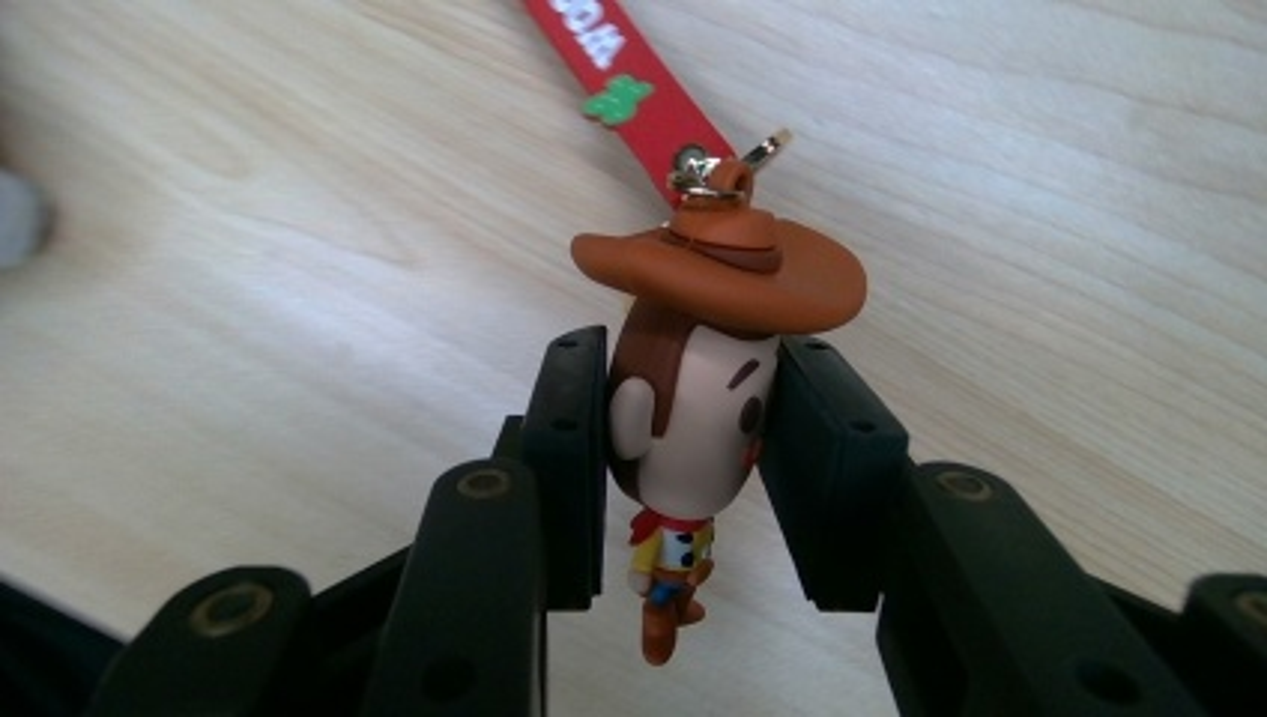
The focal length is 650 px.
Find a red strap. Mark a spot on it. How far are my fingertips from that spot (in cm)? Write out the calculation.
Where the fingertips would meet: pixel (683, 396), depth ≈ 11.2 cm
Red strap: pixel (643, 106), depth ≈ 12.8 cm
Forward = object depth - fingertip depth = 12.8 - 11.2 = 1.6 cm
Right of the fingertips ≈ -0.7 cm
Down from the fingertips ≈ -5.6 cm
Distance = √(forward² + right² + down²) = √(1.6² + (-0.7)² + (-5.6)²) = 5.9 cm
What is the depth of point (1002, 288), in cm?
15.3
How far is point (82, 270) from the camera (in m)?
0.169
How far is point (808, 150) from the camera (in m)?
0.152
